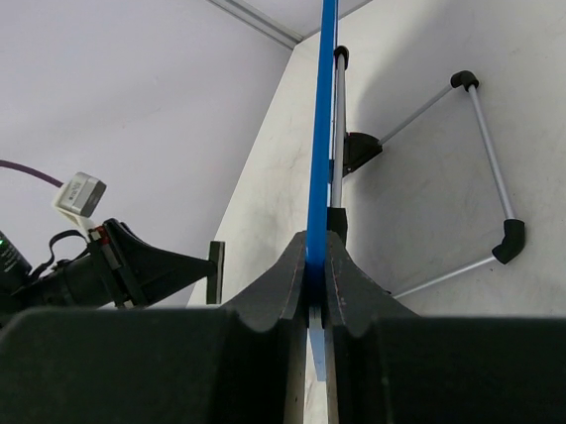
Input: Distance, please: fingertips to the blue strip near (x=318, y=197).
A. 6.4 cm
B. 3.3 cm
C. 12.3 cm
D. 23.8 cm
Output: B
